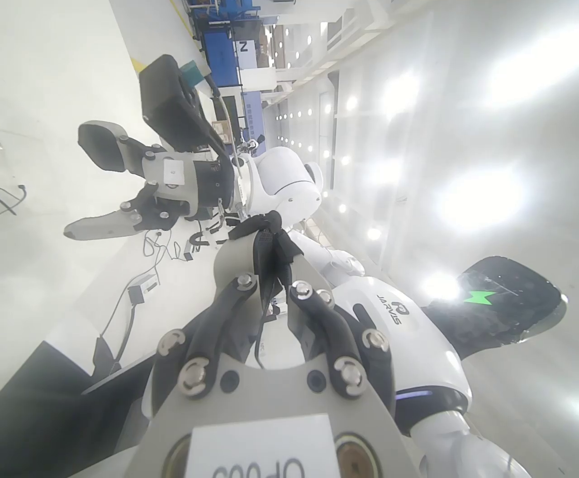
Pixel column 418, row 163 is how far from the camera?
412.0 centimetres.

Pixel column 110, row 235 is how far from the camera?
18.6 centimetres.

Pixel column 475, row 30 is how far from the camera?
308.3 centimetres.

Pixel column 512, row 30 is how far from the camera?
275.2 centimetres.

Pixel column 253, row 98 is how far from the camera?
577.5 centimetres.

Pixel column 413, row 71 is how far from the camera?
395.9 centimetres.

